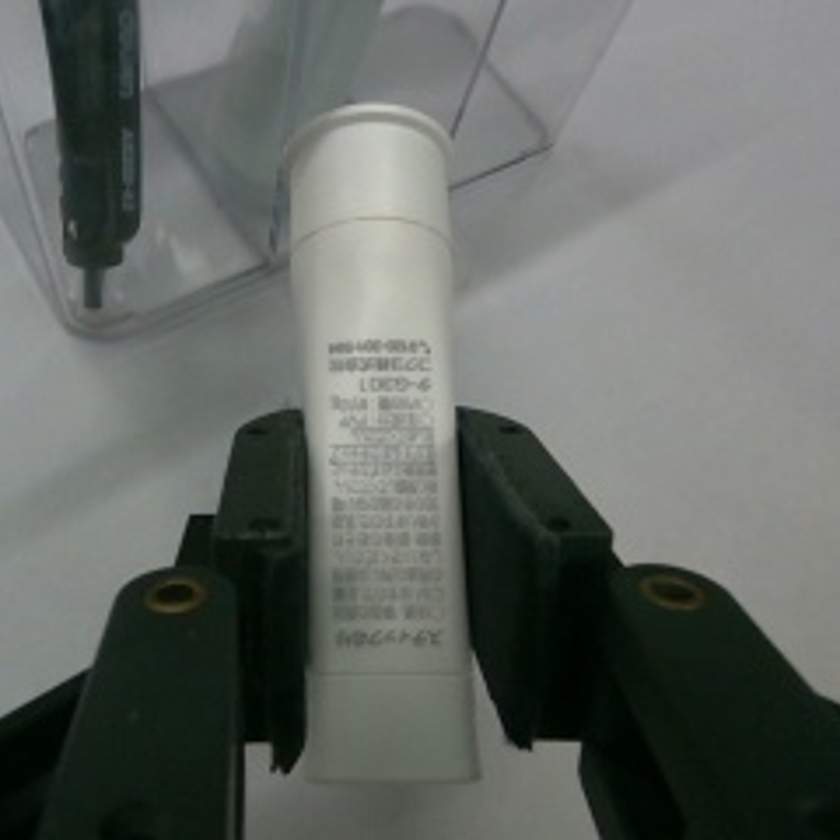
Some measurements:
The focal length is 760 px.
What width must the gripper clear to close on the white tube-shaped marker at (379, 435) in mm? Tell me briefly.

The span of the white tube-shaped marker at (379, 435) from edge to edge is 16 millimeters.

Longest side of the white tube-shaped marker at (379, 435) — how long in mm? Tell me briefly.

A ruler laid along the white tube-shaped marker at (379, 435) would read about 74 millimeters.

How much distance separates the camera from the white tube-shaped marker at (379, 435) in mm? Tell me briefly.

Looking through the camera, the white tube-shaped marker at (379, 435) is about 80 millimeters away.

